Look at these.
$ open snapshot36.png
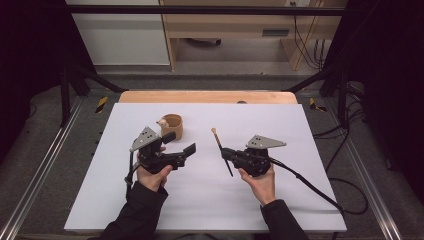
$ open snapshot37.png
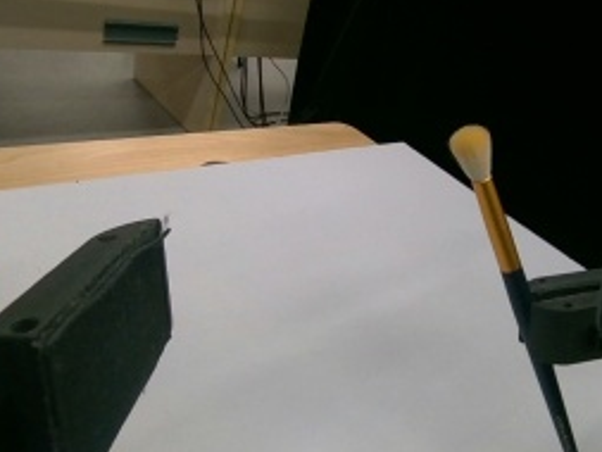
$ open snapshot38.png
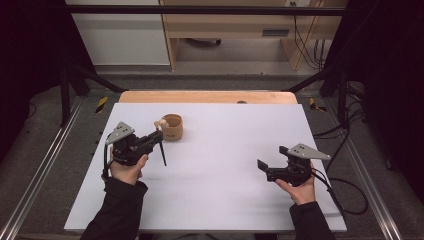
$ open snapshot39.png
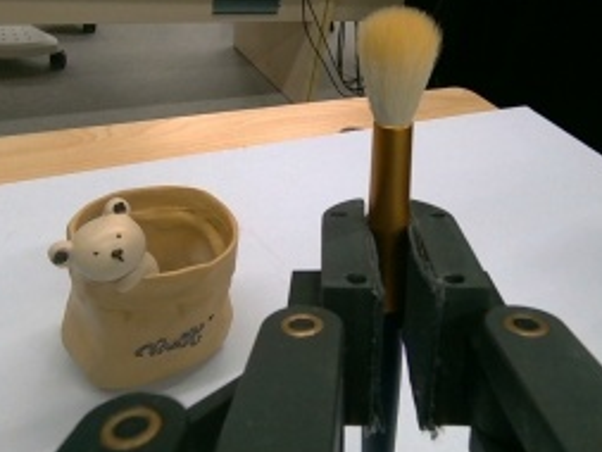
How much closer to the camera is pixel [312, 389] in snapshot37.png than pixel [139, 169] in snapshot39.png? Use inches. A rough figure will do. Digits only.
4
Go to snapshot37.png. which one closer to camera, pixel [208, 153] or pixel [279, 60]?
pixel [208, 153]
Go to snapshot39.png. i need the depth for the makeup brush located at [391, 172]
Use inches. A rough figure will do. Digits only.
4
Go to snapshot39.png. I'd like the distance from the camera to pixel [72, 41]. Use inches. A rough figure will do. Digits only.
77
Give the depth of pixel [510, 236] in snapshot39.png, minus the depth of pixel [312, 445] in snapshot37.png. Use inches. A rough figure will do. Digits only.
6
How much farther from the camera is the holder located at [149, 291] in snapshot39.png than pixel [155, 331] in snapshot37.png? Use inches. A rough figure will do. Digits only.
5
